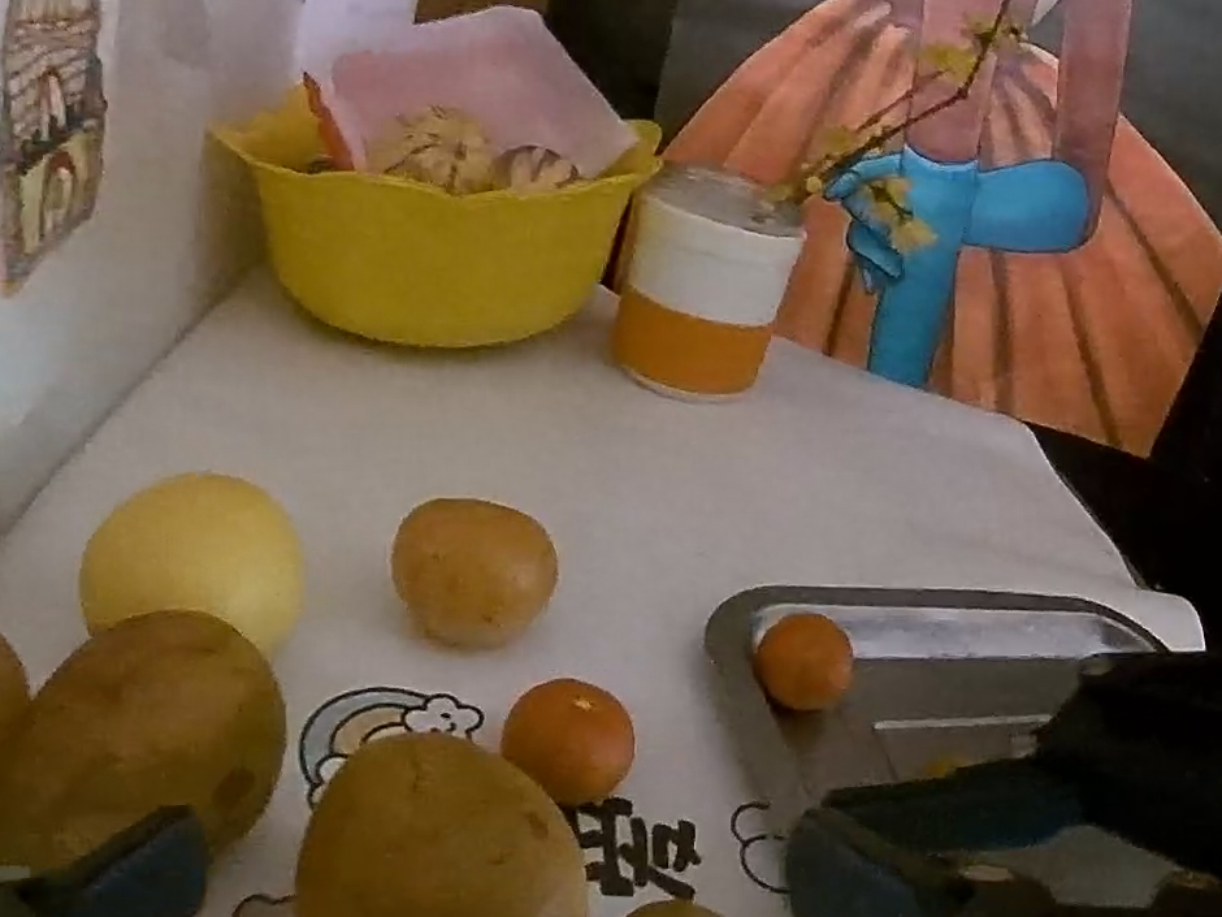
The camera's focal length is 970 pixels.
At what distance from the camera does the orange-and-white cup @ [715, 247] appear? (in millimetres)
Roughly 417 millimetres from the viewpoint.
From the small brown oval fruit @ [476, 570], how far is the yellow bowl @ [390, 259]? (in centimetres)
roughly 19.1 centimetres
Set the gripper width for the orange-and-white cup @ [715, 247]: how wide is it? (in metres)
Around 0.076 metres across.
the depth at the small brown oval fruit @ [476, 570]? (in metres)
0.264 metres from the camera.
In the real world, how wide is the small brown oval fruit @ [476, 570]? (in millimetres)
My estimate is 47 millimetres.
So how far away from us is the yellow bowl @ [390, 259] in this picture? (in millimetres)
It's about 394 millimetres away.
